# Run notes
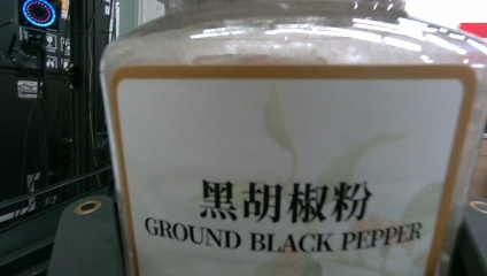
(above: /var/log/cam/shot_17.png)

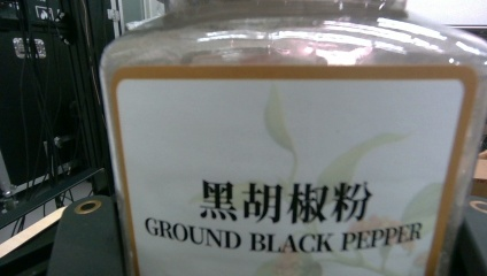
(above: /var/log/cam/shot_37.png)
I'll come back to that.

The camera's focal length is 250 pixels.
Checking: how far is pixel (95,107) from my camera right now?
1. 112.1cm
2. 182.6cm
1
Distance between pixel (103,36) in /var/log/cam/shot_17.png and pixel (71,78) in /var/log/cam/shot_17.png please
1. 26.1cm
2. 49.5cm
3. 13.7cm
1
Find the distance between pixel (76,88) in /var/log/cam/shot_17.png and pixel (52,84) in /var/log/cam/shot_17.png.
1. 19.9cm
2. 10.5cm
2
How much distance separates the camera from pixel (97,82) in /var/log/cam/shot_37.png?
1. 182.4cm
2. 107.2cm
2
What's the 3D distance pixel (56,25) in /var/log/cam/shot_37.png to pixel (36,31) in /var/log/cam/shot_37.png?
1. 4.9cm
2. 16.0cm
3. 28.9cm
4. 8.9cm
4
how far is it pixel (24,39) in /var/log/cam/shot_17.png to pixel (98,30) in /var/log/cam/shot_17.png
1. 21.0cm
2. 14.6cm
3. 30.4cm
3
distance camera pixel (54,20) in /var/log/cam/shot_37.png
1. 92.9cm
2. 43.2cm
1
